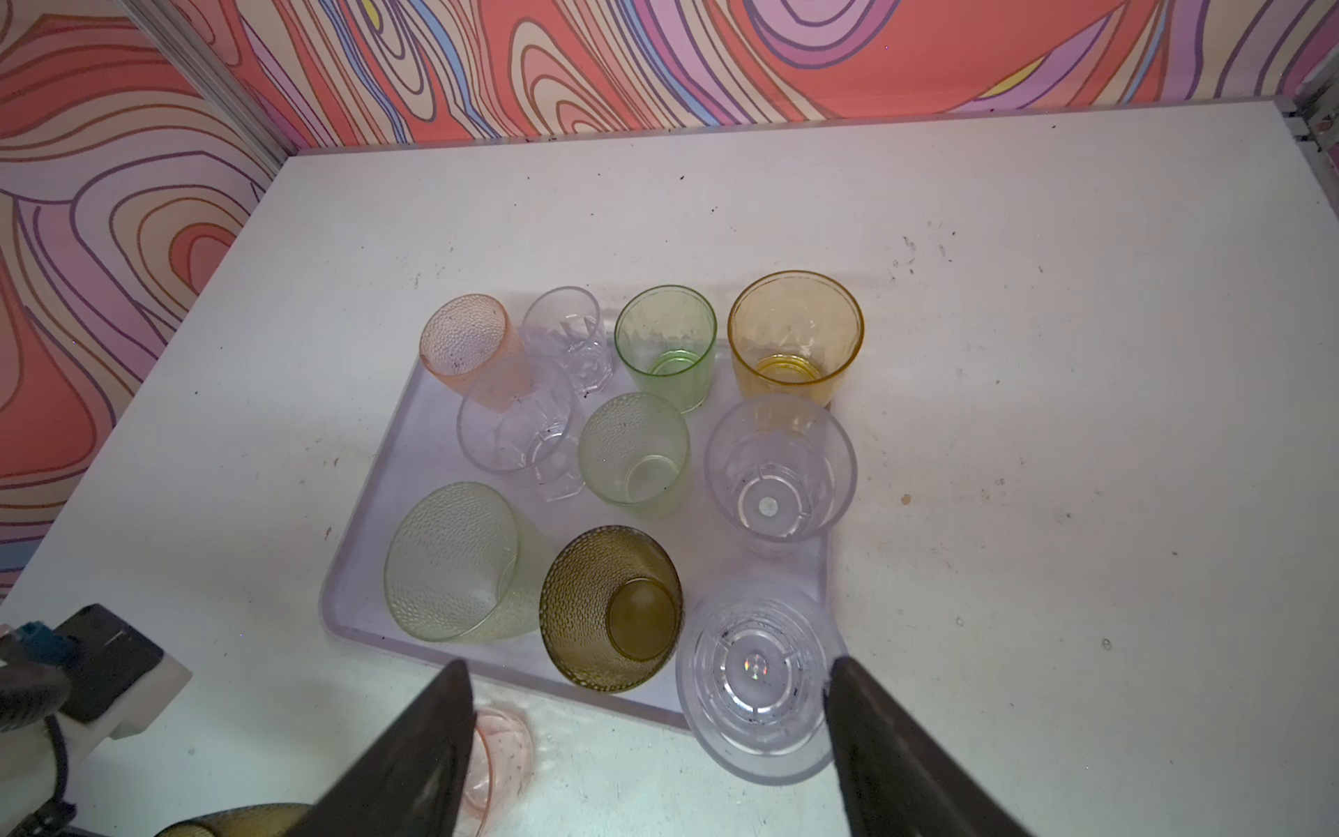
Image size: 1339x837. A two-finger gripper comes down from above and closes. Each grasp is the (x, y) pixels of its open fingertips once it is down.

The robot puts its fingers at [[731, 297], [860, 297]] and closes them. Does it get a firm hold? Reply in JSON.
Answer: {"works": false, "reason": "slips"}

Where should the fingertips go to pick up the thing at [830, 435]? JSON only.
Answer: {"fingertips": [[725, 405], [846, 420]]}

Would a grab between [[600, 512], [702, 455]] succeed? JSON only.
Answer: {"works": true}

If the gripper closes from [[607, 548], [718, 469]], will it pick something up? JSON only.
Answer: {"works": false, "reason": "slips"}

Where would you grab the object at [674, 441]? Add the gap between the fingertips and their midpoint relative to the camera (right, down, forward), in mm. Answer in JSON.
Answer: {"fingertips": [[600, 513], [703, 454]], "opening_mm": 90, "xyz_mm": [6, 49, 363]}

